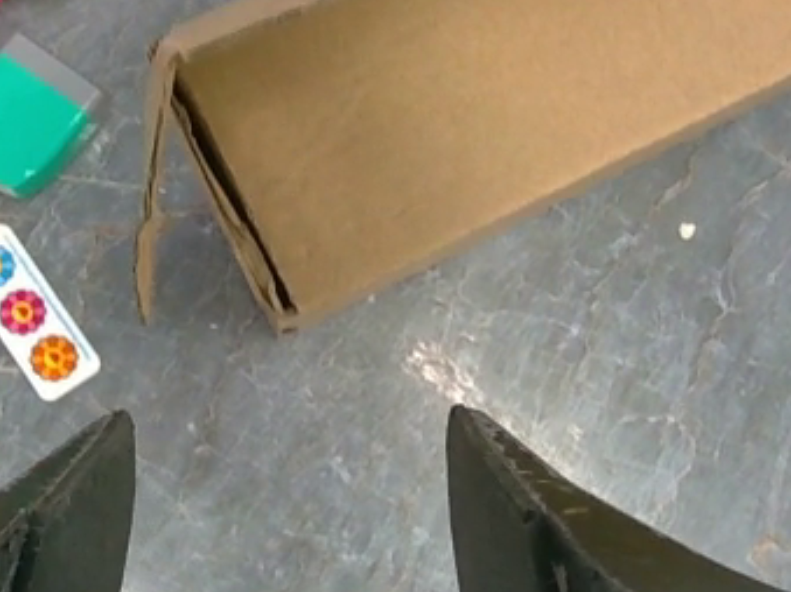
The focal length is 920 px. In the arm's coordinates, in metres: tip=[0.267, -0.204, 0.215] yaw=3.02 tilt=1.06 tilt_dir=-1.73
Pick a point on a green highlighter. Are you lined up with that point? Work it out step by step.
Green highlighter: pixel (19, 122)
Where the gripper would land, going straight down: (263, 458)
Error right in the picture ≈ -0.092 m
Error up in the picture ≈ 0.123 m
Picture right, in the arm's axes = (cos(yaw), sin(yaw)) = (cos(3.02), sin(3.02)) = (-0.993, 0.121)
Picture up, in the arm's axes = (-sin(yaw), cos(yaw)) = (-0.121, -0.993)
Move = error right × picture right + error up × picture up = -0.092 × (-0.993, 0.121) + 0.123 × (-0.121, -0.993) = (0.076, -0.133) m
Target = tip + move = (0.267, -0.204) + (0.076, -0.133) = (0.343, -0.337) m
Length of the move = √(0.076² + (-0.133)²) = 0.153 m
Lined up (within 0.02 m)? 0.153 ≥ 0.02, so no
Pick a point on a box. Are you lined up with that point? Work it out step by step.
Box: pixel (596, 5)
Where the gripper would land, going straight down: (263, 458)
Error right in the picture ≈ 0.060 m
Error up in the picture ≈ 0.083 m
Picture right, in the arm's axes = (cos(yaw), sin(yaw)) = (cos(3.02), sin(3.02)) = (-0.993, 0.121)
Picture up, in the arm's axes = (-sin(yaw), cos(yaw)) = (-0.121, -0.993)
Move = error right × picture right + error up × picture up = 0.060 × (-0.993, 0.121) + 0.083 × (-0.121, -0.993) = (-0.070, -0.075) m
Target = tip + move = (0.267, -0.204) + (-0.070, -0.075) = (0.197, -0.279) m
Length of the move = √((-0.070)² + (-0.075)²) = 0.103 m
Lined up (within 0.02 m)? 0.103 ≥ 0.02, so no
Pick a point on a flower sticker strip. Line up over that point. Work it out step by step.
Flower sticker strip: pixel (19, 304)
Where the gripper would land, going straight down: (263, 458)
Error right in the picture ≈ -0.093 m
Error up in the picture ≈ 0.058 m
Picture right, in the arm's axes = (cos(yaw), sin(yaw)) = (cos(3.02), sin(3.02)) = (-0.993, 0.121)
Picture up, in the arm's axes = (-sin(yaw), cos(yaw)) = (-0.121, -0.993)
Move = error right × picture right + error up × picture up = -0.093 × (-0.993, 0.121) + 0.058 × (-0.121, -0.993) = (0.085, -0.069) m
Target = tip + move = (0.267, -0.204) + (0.085, -0.069) = (0.352, -0.273) m
Length of the move = √(0.085² + (-0.069)²) = 0.109 m
Lined up before moving (within 0.02 m)? 0.109 ≥ 0.02, so no
